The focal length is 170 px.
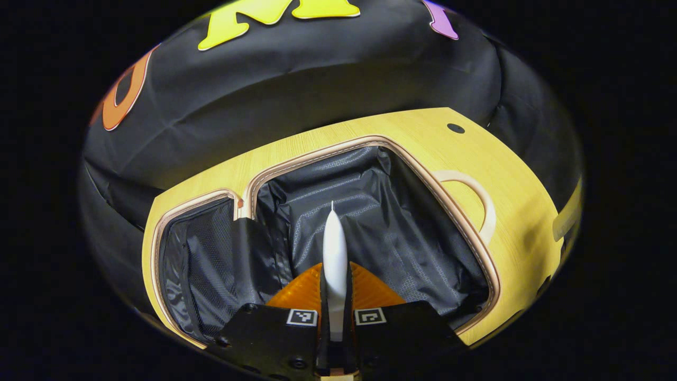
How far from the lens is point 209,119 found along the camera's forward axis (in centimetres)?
24.4

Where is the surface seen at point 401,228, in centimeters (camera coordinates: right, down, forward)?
(7.9, 5.1, 19.1)

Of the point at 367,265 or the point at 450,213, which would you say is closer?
the point at 450,213

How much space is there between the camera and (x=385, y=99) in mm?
357

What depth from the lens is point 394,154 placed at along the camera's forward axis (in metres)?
0.211

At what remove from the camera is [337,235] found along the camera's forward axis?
0.142m

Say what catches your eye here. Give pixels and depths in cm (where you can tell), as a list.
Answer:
- suitcase (476,222)
- white tube (335,254): 12.9 cm

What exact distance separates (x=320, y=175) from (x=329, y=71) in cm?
25.6

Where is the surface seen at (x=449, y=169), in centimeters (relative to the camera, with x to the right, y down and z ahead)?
(21.8, -5.1, 27.1)

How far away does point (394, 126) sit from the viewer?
0.366 m

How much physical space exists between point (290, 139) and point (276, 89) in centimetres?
14.3

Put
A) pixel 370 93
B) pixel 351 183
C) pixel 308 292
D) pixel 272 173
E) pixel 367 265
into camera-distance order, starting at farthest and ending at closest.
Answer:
pixel 370 93 → pixel 351 183 → pixel 272 173 → pixel 367 265 → pixel 308 292

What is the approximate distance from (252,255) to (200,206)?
14.3 cm

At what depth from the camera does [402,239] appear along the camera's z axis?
0.602ft

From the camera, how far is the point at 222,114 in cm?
25.2

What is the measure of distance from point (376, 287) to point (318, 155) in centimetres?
18.5

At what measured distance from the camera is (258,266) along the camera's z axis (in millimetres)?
132
